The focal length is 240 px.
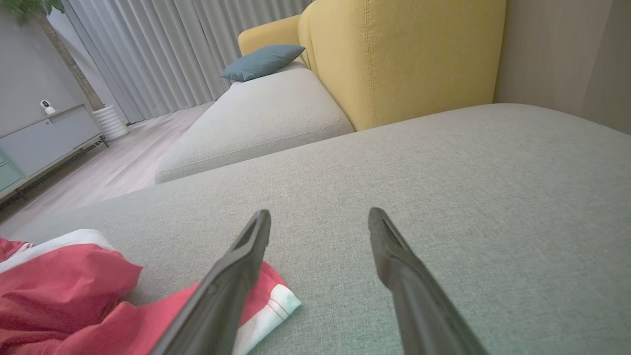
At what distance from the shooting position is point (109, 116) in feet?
9.033

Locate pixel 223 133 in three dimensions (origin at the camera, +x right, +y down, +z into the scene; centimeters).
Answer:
(-25.3, -17.4, 66.2)

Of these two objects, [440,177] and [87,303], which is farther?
[440,177]

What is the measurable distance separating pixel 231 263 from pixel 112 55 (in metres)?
4.396

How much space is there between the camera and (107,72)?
10.339 ft

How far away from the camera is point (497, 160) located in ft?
0.869

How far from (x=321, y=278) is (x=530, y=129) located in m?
0.342

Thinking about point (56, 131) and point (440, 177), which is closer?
point (440, 177)

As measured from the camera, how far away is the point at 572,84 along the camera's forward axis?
0.390 meters

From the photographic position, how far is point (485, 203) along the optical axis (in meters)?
0.219

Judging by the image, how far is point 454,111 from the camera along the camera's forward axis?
44.1 centimetres

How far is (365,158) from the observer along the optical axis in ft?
1.074

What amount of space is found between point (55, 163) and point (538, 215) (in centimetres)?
303.8

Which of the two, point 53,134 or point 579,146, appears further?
point 53,134

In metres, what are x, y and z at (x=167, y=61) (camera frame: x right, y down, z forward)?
(-1.964, -1.806, 3.160)

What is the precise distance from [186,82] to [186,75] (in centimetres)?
9.2

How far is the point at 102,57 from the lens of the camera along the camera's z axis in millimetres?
3056

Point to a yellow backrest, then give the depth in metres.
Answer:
(403,54), 0.471 metres
